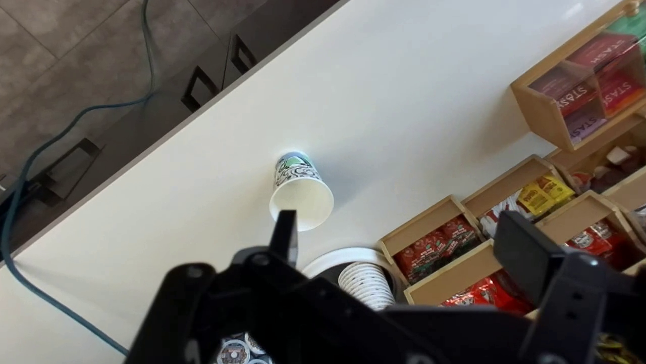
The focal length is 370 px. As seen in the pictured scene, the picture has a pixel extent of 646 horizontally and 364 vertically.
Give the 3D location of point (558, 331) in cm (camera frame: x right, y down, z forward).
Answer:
(4.8, 3.1, 7.7)

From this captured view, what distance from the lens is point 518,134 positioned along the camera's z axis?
64.9 centimetres

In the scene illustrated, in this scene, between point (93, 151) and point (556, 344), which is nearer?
point (556, 344)

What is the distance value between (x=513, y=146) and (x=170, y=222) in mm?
605

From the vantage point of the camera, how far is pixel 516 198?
2.139 feet

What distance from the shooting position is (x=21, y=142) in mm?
1334

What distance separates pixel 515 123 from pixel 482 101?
0.08 metres

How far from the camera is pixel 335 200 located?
64.6 centimetres

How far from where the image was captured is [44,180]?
3.726 ft

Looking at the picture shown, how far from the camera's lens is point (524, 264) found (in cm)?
13.6

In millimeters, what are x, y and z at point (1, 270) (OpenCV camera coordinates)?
(-515, 138, 590)

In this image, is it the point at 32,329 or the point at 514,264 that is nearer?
the point at 514,264

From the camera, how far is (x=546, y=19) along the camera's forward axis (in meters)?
0.55

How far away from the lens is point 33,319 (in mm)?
652

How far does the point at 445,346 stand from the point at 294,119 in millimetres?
498

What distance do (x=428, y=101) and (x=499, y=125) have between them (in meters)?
0.15
